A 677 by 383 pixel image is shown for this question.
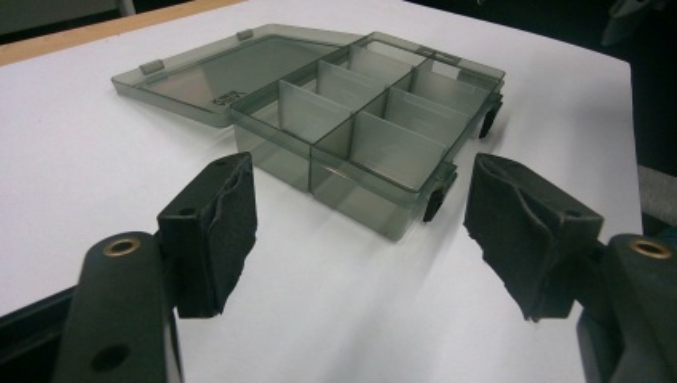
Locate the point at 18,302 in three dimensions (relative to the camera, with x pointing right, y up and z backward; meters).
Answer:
(-0.144, -0.050, -0.154)

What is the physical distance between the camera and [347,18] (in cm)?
50.7

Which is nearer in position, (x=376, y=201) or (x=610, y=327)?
(x=610, y=327)

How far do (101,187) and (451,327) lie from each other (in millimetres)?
216

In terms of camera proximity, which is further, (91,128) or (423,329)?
(91,128)

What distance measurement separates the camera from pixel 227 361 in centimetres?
14.6

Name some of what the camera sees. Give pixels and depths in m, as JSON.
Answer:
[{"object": "translucent grey plastic compartment box", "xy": [376, 120], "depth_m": 0.219}]

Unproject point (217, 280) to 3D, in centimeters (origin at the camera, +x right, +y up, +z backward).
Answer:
(-2.7, -2.0, -7.7)

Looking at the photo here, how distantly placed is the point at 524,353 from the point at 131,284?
170 mm

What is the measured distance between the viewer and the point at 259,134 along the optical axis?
0.210m

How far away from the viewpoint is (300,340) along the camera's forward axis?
0.513 feet

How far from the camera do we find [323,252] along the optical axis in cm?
19.3

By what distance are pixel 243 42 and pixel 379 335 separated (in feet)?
1.157

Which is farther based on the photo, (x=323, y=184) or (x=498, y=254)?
(x=323, y=184)

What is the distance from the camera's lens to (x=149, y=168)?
0.228m

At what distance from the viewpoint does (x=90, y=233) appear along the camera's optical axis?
18.6 centimetres

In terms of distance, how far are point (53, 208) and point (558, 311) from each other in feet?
0.799

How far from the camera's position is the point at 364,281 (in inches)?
7.17
